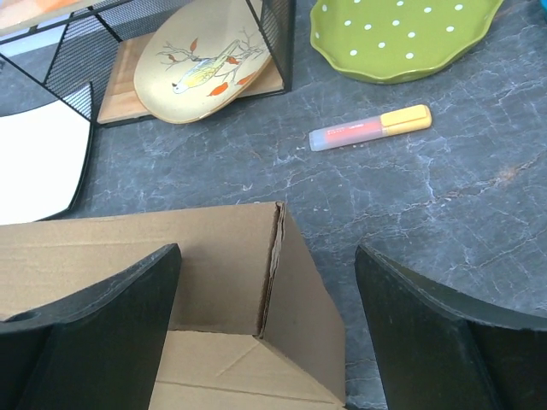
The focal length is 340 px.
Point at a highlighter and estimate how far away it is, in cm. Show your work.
Position in the image: (413, 119)
Edges: (309, 141), (430, 114)
Size in the image = sqrt((430 - 309)^2 + (141 - 114)^2) = 124 px
True size: about 11.6 cm
Distance = focal length * true size / size in the image = 340 * 11.6 / 124 = 31.8 cm
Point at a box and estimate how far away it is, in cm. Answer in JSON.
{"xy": [278, 322], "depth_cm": 13.6}
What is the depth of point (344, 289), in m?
0.295
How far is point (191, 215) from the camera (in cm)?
15.8
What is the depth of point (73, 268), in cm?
17.8
